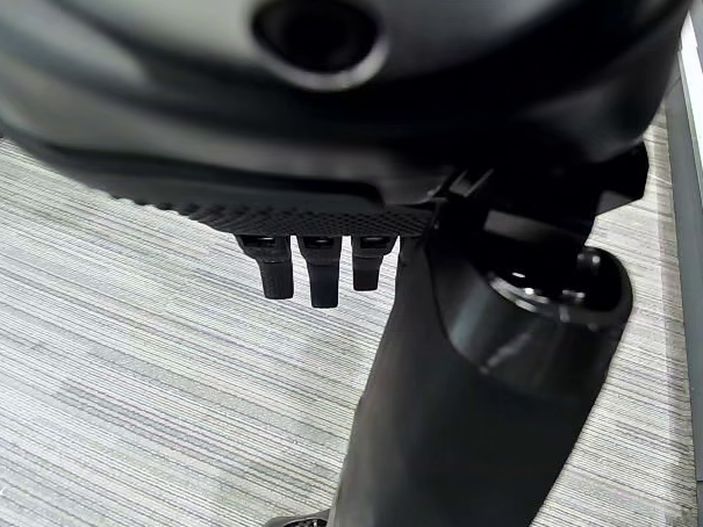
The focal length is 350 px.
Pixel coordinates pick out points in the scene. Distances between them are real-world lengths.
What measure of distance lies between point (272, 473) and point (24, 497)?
330 mm

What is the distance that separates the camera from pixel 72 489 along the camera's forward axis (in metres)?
0.498

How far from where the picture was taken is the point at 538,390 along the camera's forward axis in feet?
0.157

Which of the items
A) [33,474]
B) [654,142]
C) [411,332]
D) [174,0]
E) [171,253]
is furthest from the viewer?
[654,142]

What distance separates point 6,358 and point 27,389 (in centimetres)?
6.9

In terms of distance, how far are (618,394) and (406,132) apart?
73.3cm

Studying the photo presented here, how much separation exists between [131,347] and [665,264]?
102.5 centimetres

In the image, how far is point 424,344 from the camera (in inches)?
2.39

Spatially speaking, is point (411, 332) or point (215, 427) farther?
point (215, 427)

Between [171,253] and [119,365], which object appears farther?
[171,253]

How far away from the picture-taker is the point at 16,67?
0.148ft

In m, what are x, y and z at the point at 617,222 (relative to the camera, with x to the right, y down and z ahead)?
(0.586, -0.091, 0.741)

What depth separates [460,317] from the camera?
54 mm

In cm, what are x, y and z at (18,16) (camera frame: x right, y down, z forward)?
(-3.6, -2.7, 4.0)

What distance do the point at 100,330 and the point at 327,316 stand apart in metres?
0.368

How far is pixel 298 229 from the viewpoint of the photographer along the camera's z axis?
0.086 meters

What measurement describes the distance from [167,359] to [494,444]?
0.632 meters

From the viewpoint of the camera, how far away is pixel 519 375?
0.159ft

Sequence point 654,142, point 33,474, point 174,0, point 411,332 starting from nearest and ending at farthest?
point 174,0
point 411,332
point 33,474
point 654,142

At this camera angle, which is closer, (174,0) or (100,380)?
(174,0)

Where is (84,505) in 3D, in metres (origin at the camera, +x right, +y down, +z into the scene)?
(-0.360, 0.328, 0.489)

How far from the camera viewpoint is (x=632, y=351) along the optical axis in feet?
1.994

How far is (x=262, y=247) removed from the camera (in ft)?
0.402
